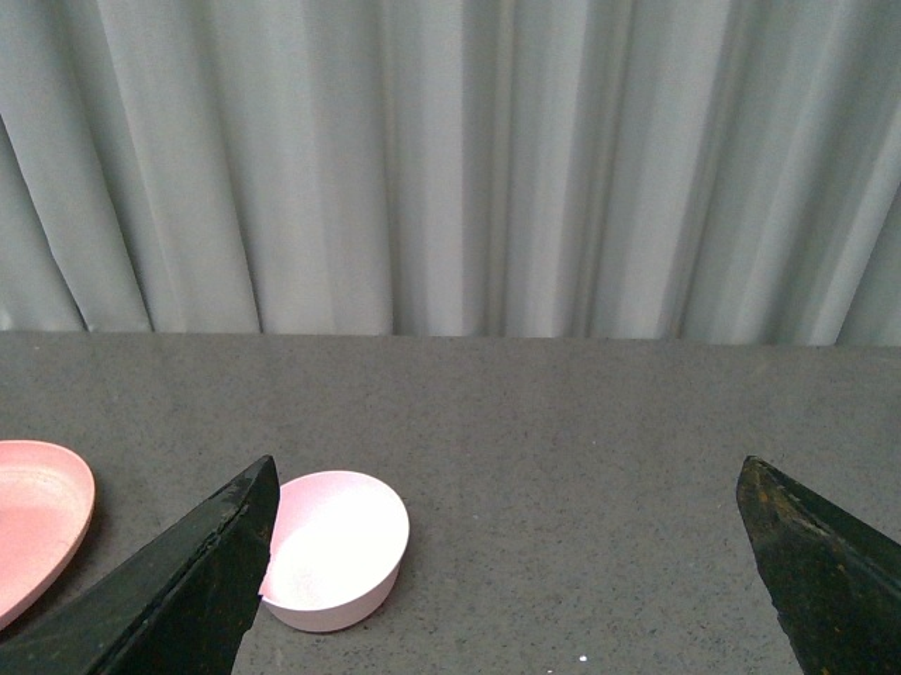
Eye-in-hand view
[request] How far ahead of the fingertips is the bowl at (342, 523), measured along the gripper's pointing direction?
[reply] About 24.6 cm along the axis.
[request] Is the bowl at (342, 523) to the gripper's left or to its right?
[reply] Left!
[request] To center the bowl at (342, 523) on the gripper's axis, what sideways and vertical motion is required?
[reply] You'd move 9.7 cm left and 28.6 cm down.
